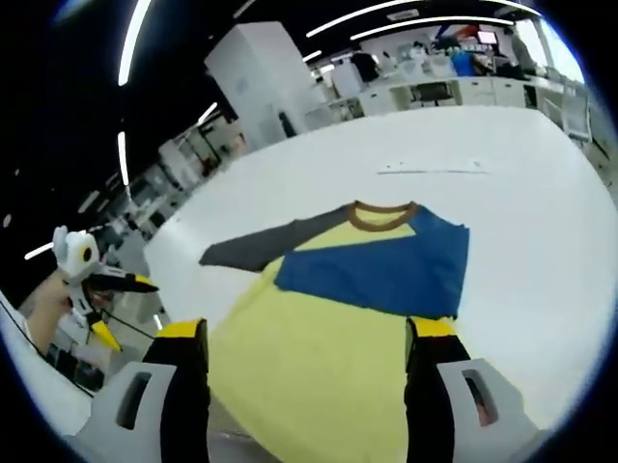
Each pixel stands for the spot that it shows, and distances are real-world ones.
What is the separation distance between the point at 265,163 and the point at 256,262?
2.595ft

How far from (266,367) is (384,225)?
0.297 m

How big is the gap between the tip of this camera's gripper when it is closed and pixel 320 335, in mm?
148

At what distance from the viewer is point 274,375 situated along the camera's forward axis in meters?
0.227

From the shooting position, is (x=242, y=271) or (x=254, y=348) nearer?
(x=254, y=348)

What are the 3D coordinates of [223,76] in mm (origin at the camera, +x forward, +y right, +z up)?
(2437, -1341, 2543)

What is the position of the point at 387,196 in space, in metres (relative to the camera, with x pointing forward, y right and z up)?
(0.396, 0.170, 0.074)

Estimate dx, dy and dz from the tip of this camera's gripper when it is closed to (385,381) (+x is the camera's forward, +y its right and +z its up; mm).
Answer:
(39, 76, -107)

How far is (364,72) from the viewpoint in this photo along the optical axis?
3282 millimetres

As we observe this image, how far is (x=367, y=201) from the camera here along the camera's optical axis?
1.366 ft

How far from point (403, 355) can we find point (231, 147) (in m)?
5.528

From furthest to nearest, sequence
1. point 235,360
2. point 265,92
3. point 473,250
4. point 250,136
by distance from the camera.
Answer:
point 250,136
point 265,92
point 235,360
point 473,250

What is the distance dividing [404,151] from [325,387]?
0.573 meters

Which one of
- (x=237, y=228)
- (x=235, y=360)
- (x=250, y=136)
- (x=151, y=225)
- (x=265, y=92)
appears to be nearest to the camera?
(x=235, y=360)

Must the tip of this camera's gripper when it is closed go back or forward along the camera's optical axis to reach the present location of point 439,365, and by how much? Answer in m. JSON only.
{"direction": "back", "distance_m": 0.072}

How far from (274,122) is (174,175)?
11.920 ft

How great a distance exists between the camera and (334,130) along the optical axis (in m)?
0.962

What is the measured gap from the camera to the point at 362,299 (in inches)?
10.23

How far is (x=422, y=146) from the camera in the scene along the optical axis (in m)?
0.480

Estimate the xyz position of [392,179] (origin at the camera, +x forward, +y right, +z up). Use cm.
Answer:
(43.1, 19.9, 12.0)

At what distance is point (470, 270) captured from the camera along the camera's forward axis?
0.667 feet

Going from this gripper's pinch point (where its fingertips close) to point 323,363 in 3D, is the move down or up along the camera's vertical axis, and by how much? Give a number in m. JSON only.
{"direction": "down", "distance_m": 0.108}

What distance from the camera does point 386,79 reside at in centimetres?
209.8

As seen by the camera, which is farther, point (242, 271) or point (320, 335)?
point (242, 271)

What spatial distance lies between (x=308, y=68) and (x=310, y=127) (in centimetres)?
121.9

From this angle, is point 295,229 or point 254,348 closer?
point 254,348

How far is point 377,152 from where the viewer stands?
0.566 m
